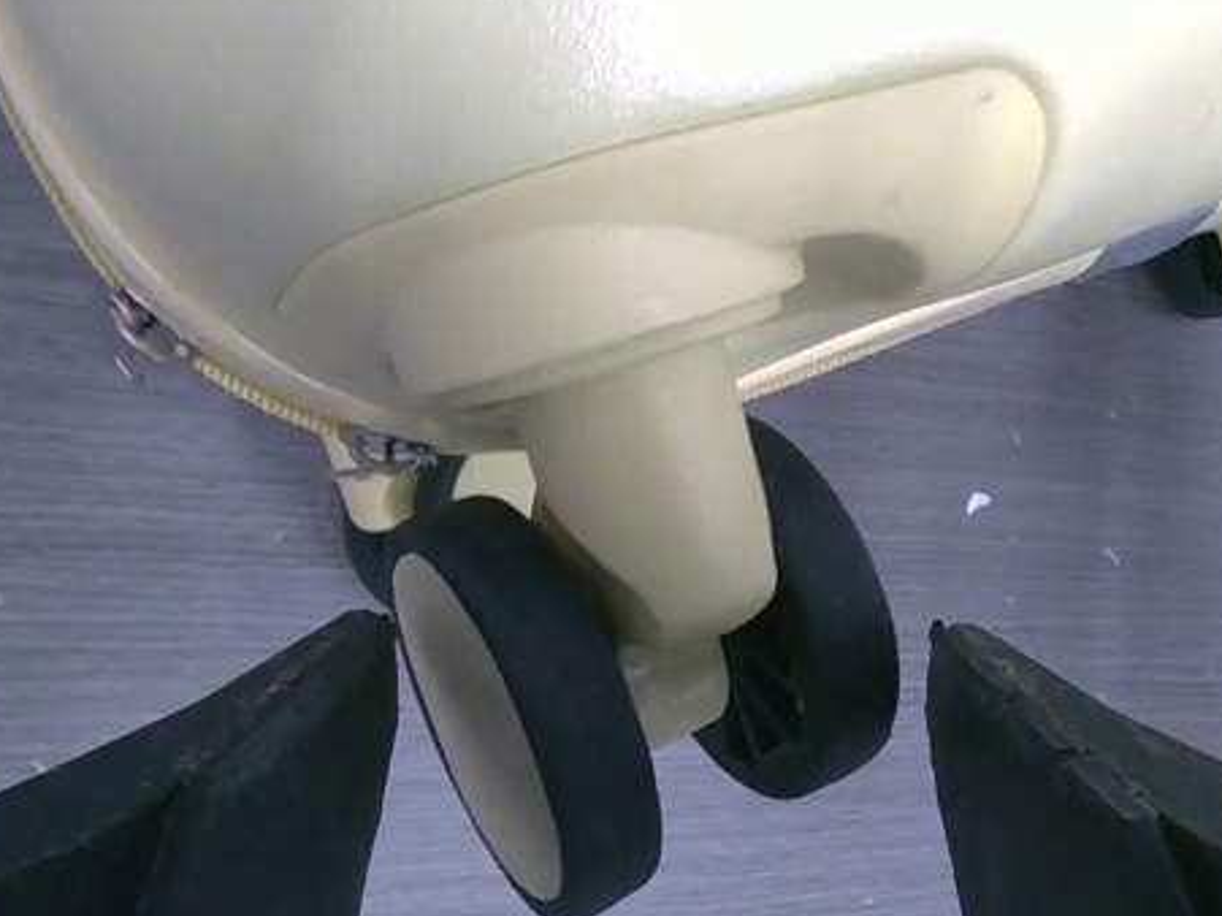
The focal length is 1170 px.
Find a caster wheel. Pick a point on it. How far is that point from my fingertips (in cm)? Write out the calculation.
Where the fingertips would meet: at (657, 653), depth ~ 14.9 cm
Caster wheel: at (513, 668), depth ~ 13.4 cm
Ahead = object depth - fingertip depth = 13.4 - 14.9 = -1.5 cm
Right of the fingertips ~ -1.6 cm
Down from the fingertips ~ 0.0 cm
Straight-line distance = sqrt(ahead**2 + right**2 + down**2) = sqrt((-1.5)**2 + (-1.6)**2 + 0.0**2) = 2.2 cm
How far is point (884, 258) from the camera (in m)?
0.132
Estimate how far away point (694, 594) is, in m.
0.135
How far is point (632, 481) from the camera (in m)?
0.131
